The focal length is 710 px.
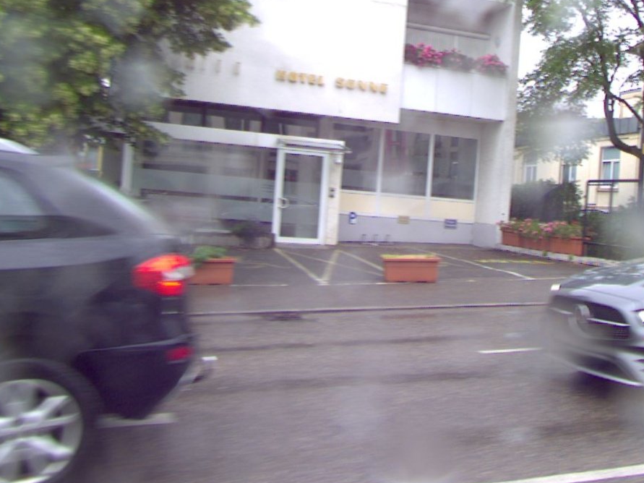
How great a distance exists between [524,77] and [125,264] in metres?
20.8

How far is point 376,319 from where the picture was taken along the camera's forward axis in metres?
19.8

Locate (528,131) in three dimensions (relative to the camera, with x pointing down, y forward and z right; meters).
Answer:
(-3.44, 22.62, 6.74)

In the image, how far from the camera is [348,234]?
19.7 meters

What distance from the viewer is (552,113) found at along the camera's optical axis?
2466cm

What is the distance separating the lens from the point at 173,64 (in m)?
16.8

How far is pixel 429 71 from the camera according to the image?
18532mm

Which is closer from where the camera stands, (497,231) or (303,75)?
(303,75)

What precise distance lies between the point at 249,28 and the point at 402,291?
9212 mm

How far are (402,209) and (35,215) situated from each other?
644 inches

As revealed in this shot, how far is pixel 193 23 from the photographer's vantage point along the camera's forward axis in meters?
16.7

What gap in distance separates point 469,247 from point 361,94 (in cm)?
460

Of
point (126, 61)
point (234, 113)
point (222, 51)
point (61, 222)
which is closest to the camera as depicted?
point (61, 222)

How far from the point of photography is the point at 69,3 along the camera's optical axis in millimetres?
10761

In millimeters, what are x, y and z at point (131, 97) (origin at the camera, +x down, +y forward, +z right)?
(-2677, 13798, -3627)

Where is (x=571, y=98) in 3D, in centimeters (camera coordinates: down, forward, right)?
(-441, 2223, 805)

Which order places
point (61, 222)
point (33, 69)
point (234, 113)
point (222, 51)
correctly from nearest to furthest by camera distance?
point (61, 222), point (33, 69), point (222, 51), point (234, 113)

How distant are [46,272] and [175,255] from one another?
0.74 metres

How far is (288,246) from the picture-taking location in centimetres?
1564

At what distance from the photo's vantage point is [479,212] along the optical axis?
65.9 feet

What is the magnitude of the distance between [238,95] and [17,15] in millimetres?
7836

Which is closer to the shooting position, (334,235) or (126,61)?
(126,61)

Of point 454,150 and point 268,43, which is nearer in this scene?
point 268,43
